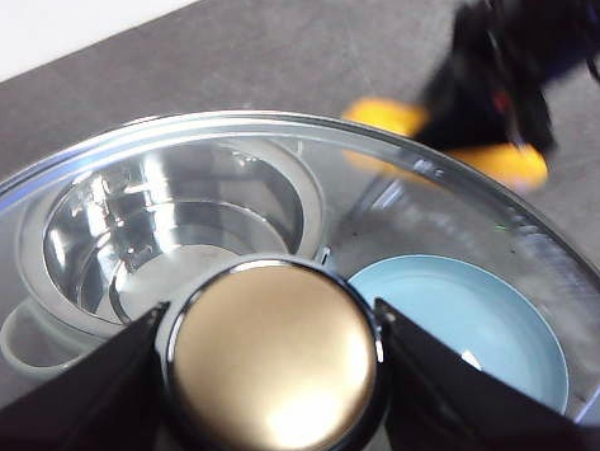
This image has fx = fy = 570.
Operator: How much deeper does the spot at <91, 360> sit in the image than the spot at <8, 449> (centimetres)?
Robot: 3.4
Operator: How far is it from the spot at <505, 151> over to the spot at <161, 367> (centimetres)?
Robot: 28.6
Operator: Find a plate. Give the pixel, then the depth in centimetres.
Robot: <463, 323>, 53.0 centimeters
